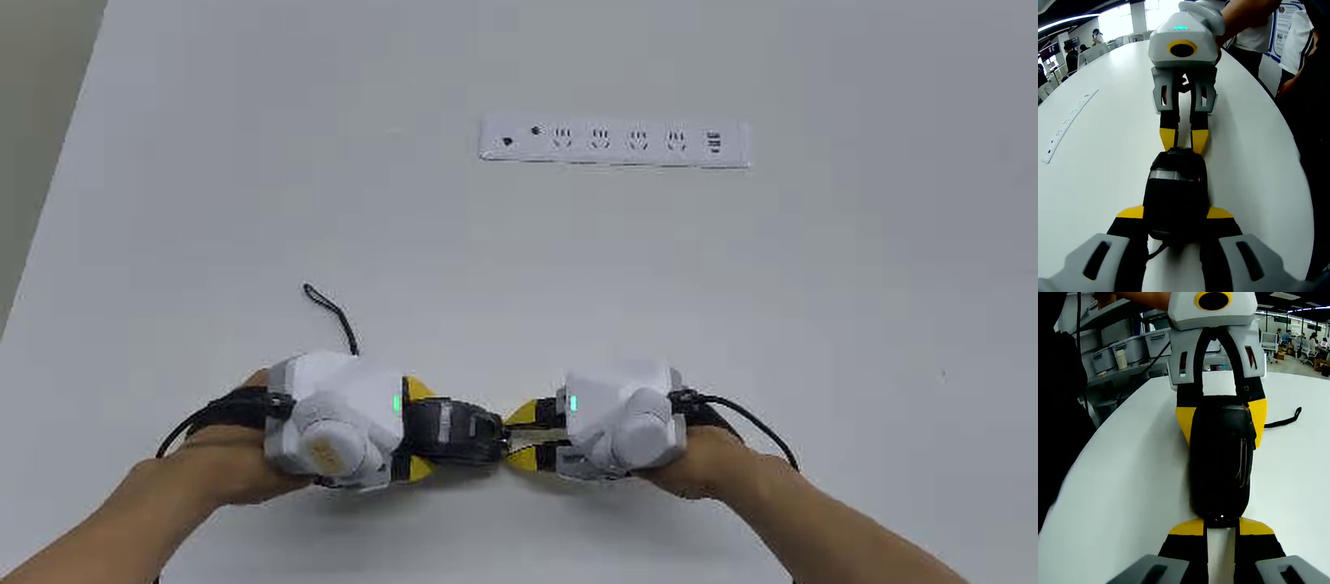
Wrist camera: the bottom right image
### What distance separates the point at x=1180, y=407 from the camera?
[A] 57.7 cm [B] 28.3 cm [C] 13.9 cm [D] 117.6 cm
[C] 13.9 cm

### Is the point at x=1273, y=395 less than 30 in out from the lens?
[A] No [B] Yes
[B] Yes

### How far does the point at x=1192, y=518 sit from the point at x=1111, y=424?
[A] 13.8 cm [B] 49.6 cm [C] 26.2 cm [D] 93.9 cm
[C] 26.2 cm

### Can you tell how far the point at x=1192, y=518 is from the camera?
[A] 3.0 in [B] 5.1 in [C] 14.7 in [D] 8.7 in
[B] 5.1 in

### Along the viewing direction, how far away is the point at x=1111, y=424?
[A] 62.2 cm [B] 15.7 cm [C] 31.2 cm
[C] 31.2 cm

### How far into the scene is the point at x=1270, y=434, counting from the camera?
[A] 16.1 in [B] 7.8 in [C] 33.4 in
[B] 7.8 in

